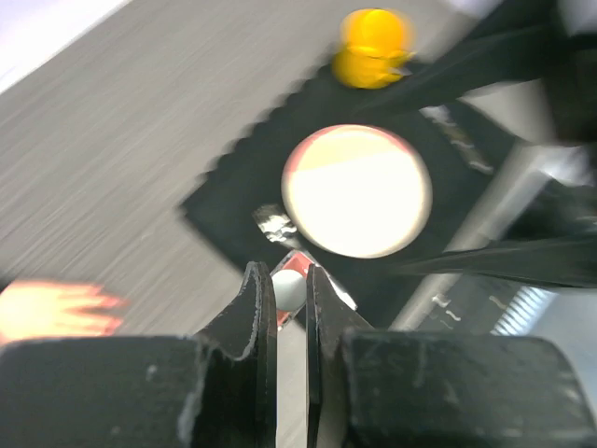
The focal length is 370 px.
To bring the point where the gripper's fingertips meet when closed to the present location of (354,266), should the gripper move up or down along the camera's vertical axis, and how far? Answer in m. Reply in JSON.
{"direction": "down", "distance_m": 0.042}

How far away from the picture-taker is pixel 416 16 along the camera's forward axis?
0.656 metres

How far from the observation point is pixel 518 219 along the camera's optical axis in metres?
0.575

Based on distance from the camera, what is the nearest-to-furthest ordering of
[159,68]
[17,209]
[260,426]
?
[260,426] → [17,209] → [159,68]

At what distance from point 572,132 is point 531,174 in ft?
1.701

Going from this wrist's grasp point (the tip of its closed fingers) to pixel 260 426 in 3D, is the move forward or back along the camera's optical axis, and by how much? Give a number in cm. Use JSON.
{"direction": "back", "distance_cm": 8.1}

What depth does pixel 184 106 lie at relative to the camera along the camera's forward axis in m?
0.582

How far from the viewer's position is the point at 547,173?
602 millimetres

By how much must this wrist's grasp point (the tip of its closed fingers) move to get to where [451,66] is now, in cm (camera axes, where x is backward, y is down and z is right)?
(-0.5, -8.6, 6.8)

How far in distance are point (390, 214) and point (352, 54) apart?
0.251 m

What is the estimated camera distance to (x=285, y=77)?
1.994 ft

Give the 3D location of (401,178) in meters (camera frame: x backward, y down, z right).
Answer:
(-0.571, -0.074, 0.159)

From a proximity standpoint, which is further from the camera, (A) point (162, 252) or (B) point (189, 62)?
(B) point (189, 62)

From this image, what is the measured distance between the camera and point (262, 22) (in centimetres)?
62.7

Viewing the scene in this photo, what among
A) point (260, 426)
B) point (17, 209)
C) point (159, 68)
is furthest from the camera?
point (159, 68)

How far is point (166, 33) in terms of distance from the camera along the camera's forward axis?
1.995 feet

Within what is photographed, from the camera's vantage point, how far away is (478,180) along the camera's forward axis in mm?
587

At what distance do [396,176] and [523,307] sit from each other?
27.9 centimetres

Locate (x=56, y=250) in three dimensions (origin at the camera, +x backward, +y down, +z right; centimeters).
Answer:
(-51.9, 3.5, -34.8)

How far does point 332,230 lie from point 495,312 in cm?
27.7

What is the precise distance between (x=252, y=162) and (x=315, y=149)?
10.0 centimetres

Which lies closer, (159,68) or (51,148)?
(51,148)

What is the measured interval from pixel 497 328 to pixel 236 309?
22.23 inches

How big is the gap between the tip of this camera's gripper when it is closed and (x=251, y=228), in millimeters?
399

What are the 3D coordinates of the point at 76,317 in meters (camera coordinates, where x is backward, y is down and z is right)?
(-0.479, 0.121, -0.294)

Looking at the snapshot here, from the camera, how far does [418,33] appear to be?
2.127 ft

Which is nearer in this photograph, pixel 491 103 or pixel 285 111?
pixel 285 111
